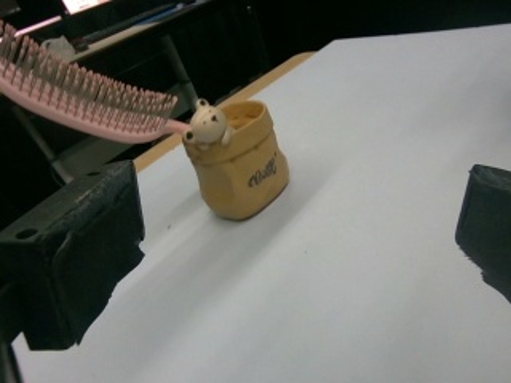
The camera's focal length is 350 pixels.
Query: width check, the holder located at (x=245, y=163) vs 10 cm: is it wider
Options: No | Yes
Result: No
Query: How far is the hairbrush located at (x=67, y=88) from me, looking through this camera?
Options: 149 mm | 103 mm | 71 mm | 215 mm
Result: 215 mm
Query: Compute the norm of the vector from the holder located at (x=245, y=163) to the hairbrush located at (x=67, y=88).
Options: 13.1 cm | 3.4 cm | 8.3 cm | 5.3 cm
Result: 13.1 cm
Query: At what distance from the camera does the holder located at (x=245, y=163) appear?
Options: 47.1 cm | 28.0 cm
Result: 28.0 cm
